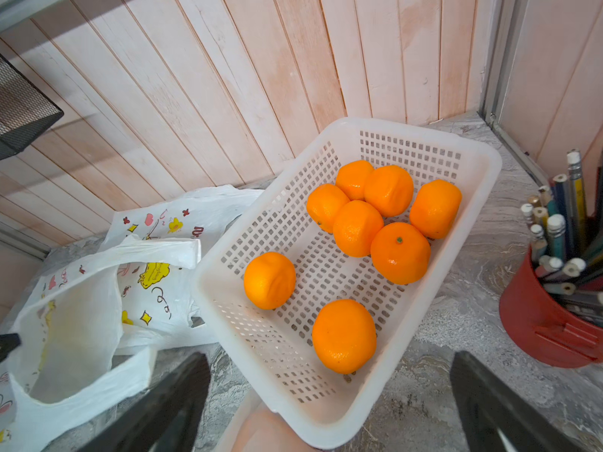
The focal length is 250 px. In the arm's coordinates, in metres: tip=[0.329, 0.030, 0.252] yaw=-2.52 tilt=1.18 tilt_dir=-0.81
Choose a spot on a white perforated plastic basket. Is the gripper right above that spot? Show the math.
White perforated plastic basket: at (488, 159)
Spot straight below the gripper: (401, 421)
Gap right in the picture: about 0.149 m
Gap up in the picture: about 0.223 m
Picture right, in the arm's axes = (cos(yaw), sin(yaw)) = (cos(-2.52), sin(-2.52)) = (-0.813, -0.582)
Picture up, in the arm's axes = (-sin(yaw), cos(yaw)) = (0.582, -0.813)
Move = gap right * picture right + gap up * picture up = 0.149 * (-0.813, -0.582) + 0.223 * (0.582, -0.813) = (0.009, -0.268) m
Goal = tip + move = (0.329, 0.030) + (0.009, -0.268) = (0.338, -0.238) m
Length of the move = sqrt(0.009^2 + (-0.268)^2) = 0.268 m
Lined up (within 0.02 m)? 0.268 >= 0.02, so no
